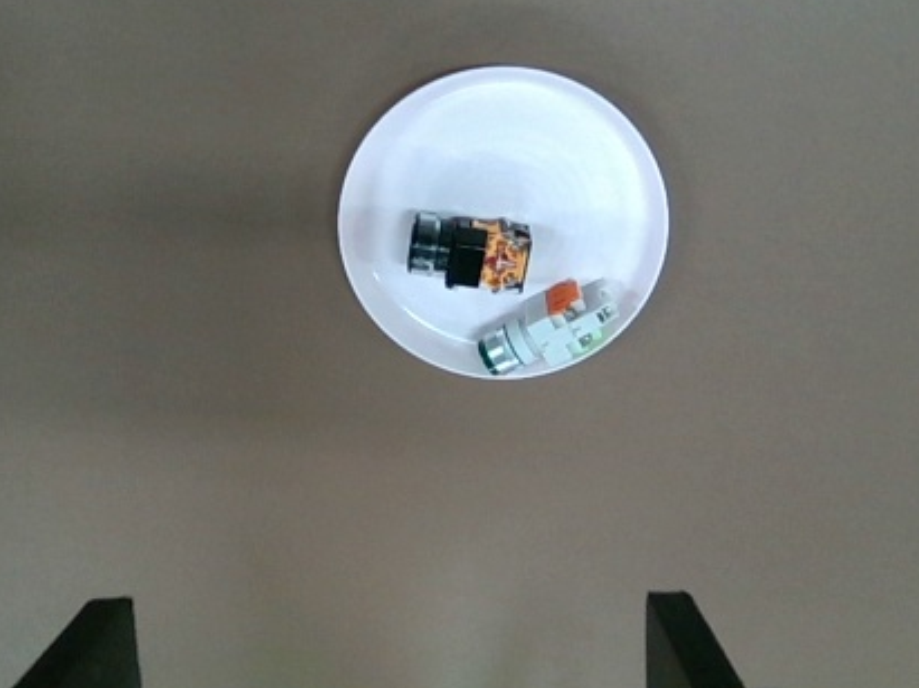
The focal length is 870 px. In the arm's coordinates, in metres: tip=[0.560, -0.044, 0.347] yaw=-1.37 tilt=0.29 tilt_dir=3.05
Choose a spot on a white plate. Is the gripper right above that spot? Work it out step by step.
White plate: at (499, 141)
Going straight down, the gripper lands at: (475, 163)
Gap right in the image ≈ 0.014 m
Gap up in the image ≈ 0.013 m
Image right, in the arm's axes = (cos(yaw), sin(yaw)) = (cos(-1.37), sin(-1.37)) = (0.199, -0.980)
Image up, in the arm's axes = (-sin(yaw), cos(yaw)) = (0.980, 0.199)
Move = gap right × image right + gap up × image up = 0.014 × (0.199, -0.980) + 0.013 × (0.980, 0.199) = (0.016, -0.011) m
Target = tip + move = (0.560, -0.044) + (0.016, -0.011) = (0.576, -0.055) m
Distance to move = √(0.016² + (-0.011)²) = 0.019 m
Lined up (within 0.02 m)? 0.019 < 0.02, so yes
